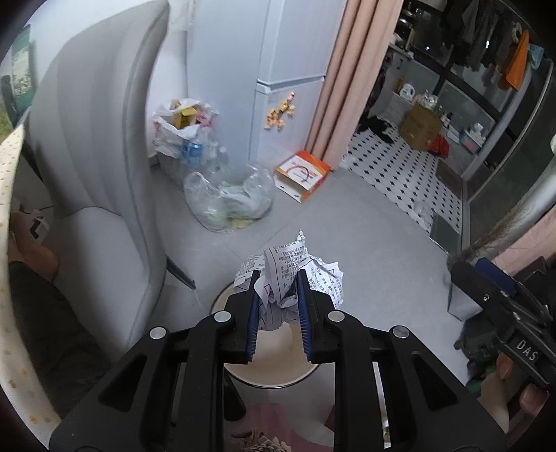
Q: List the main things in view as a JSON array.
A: ["gripper", "crumpled white tissue", "round bin", "grey floor", "clear plastic bag", "orange and white packet", "curtain", "grey seat or panel", "mirror"]
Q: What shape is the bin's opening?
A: The bin's opening is round.
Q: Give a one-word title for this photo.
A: Tidying
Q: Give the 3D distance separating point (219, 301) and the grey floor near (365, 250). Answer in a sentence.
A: A string stretched from point (219, 301) to the grey floor near (365, 250) would measure 0.833 m.
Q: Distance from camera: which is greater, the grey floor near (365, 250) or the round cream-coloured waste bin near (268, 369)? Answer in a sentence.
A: Depth comparison of the grey floor near (365, 250) and the round cream-coloured waste bin near (268, 369): the farther is the grey floor.
